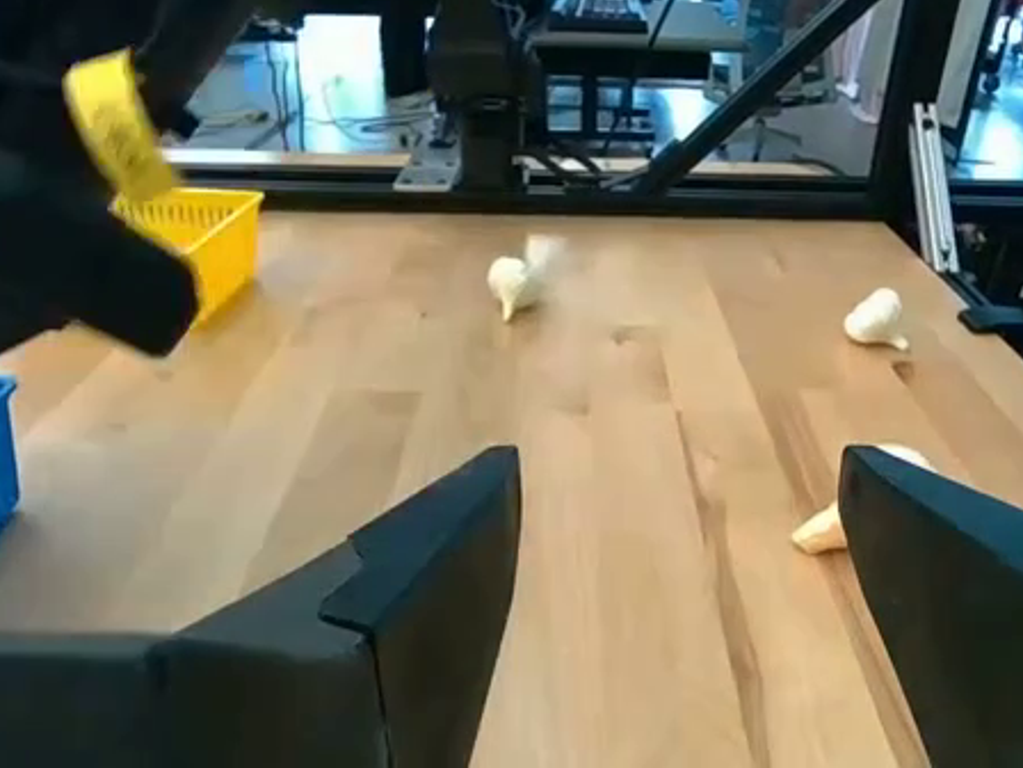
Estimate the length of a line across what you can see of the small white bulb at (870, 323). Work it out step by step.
Real size ≈ 3.6 cm
Edge pixels: (845, 329), (901, 318)
Size in the image = √((901 - 845)² + (329 - 318)²) = 57 px
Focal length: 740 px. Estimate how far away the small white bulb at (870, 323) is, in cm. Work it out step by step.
Distance from the camera = focal length · real size / size in the image = 740 · 3.6 / 57 = 46.7 cm
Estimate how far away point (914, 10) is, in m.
0.597
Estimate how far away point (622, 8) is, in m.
1.257
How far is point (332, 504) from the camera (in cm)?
33.1
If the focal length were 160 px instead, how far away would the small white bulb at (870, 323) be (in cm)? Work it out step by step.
Distance from the camera = focal length · real size / size in the image = 160 · 3.6 / 57 = 10.1 cm
